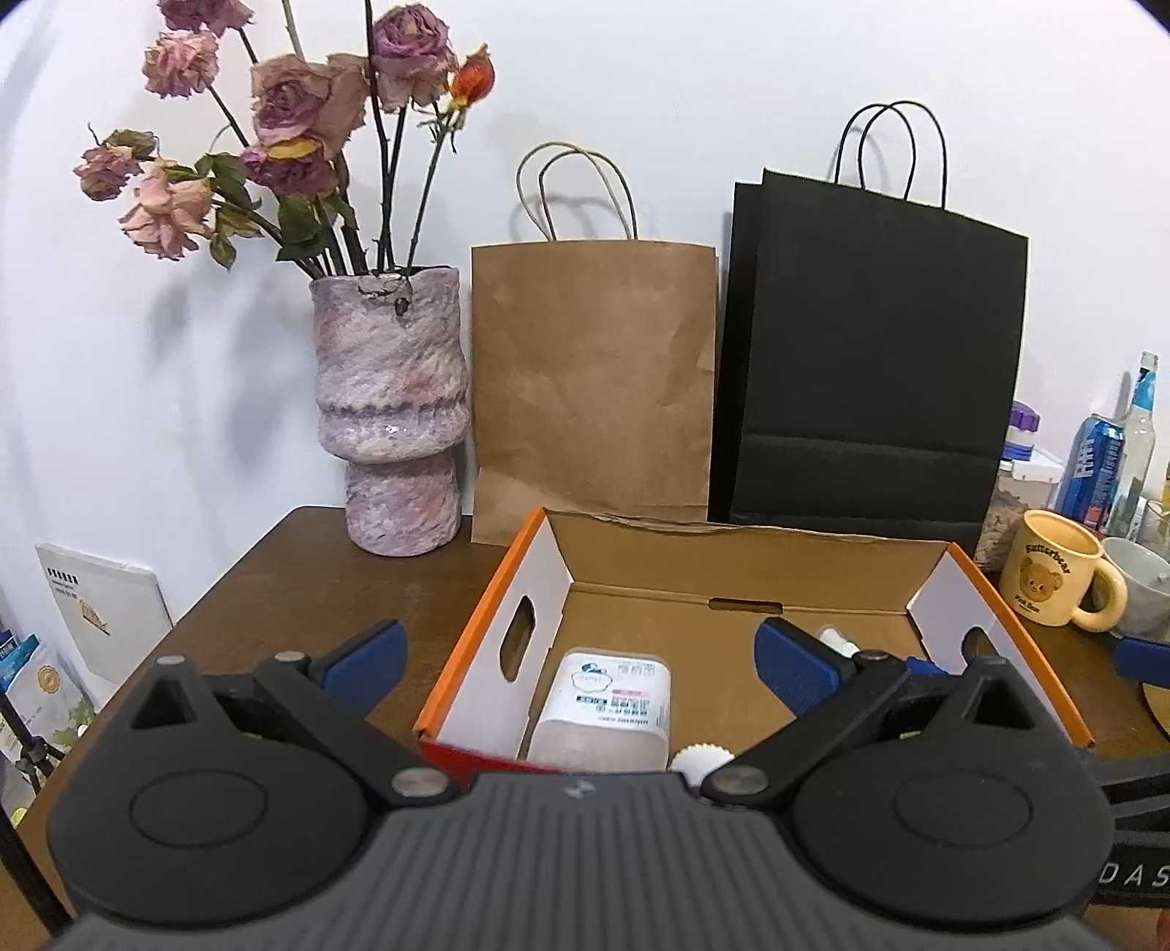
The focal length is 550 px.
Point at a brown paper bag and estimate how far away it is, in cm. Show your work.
Pixel: (593, 381)
Edge pixels: (472, 343), (713, 343)
Apparent span = 713 - 472 = 241 px
Real span ~ 20.4 cm
Distance from the camera = focal length * real span / apparent span = 550 * 20.4 / 241 = 46.6 cm
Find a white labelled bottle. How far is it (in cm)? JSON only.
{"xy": [604, 703], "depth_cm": 25.6}
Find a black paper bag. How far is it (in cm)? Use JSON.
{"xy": [871, 366], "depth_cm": 37.1}
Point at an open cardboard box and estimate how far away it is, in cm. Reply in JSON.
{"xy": [545, 586], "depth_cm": 37.0}
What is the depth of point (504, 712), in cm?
27.2
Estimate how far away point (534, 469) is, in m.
0.473
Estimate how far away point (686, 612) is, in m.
0.402
